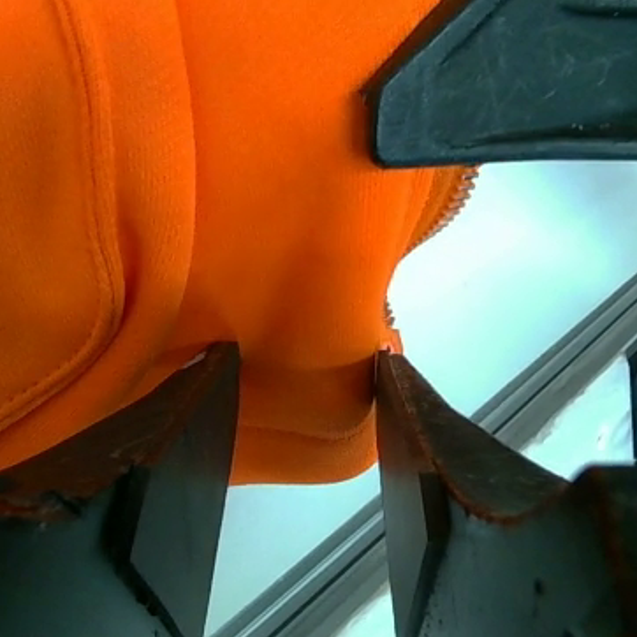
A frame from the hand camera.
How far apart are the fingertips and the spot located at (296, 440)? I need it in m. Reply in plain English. The distance separating the spot located at (296, 440) from the fingertips is 0.017 m.
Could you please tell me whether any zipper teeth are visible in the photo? Yes, some zipper teeth can be seen along the edge of the fabric.
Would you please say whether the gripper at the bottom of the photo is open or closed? The gripper is open, with a gap between its two fingers.
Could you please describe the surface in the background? It is a pale, smooth, whitish surface crossed diagonally by a grey strip.
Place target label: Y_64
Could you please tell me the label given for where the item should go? Y_64
